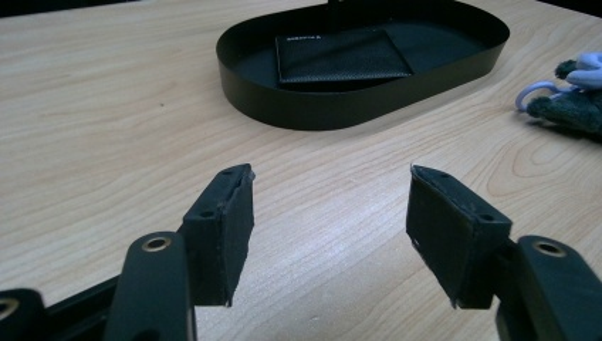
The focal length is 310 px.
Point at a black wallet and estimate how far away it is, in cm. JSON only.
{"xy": [341, 56], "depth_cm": 26.4}
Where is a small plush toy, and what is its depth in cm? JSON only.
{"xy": [577, 100], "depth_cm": 21.7}
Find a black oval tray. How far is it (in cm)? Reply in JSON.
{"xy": [320, 112], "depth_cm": 21.4}
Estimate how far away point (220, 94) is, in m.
0.25
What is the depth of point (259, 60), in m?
0.29
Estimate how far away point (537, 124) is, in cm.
24.0
